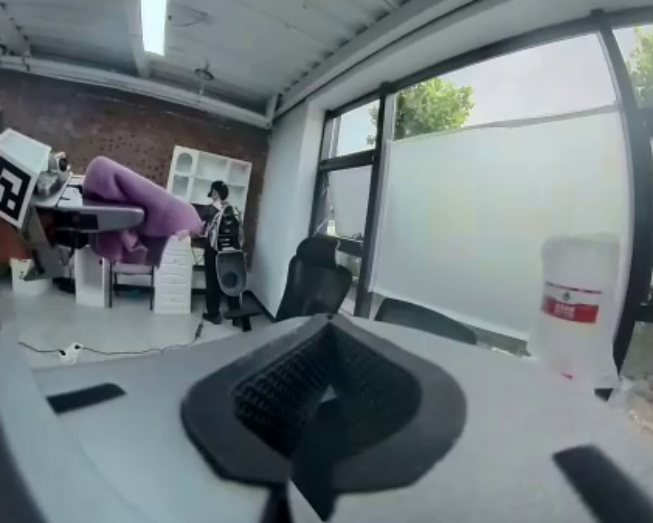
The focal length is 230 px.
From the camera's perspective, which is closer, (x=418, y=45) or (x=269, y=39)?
(x=418, y=45)

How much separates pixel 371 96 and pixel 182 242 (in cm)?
255.9

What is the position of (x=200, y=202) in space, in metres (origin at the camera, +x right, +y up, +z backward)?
(-1.617, 0.690, -2.724)

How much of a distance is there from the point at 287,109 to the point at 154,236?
312.9 cm

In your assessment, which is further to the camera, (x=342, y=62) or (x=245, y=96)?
(x=245, y=96)

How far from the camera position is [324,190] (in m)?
2.622

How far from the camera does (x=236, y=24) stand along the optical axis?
1.301 metres

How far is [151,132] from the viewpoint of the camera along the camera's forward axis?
2.292 metres

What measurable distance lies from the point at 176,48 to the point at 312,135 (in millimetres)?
1889

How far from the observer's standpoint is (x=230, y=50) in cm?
167.4

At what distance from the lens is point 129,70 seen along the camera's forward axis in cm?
189.0

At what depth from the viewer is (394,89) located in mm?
1678

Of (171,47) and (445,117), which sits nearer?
(445,117)

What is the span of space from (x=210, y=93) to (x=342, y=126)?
208.6cm

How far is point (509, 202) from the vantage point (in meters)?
1.134

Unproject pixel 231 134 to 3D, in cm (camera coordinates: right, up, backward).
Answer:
(-139.1, 176.3, -287.7)

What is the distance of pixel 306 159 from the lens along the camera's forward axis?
2.460 m

